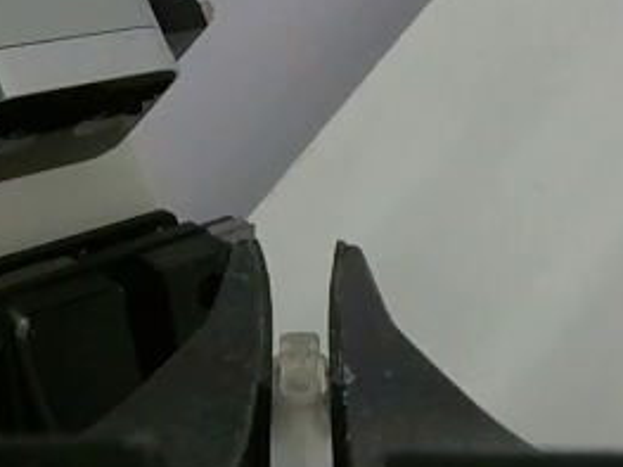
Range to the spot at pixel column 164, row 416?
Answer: That's 3.4 inches.
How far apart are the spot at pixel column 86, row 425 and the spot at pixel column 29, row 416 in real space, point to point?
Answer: Roughly 0.4 inches.
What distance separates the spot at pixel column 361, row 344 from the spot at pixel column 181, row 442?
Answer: Around 1.2 inches, point to point.
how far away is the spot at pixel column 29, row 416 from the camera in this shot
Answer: Looks like 7.0 inches.
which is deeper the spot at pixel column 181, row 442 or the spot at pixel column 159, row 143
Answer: That's the spot at pixel column 159, row 143.
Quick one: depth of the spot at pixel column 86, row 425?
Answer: Roughly 7.1 inches from the viewpoint.
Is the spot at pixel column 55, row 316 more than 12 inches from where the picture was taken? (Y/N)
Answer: N
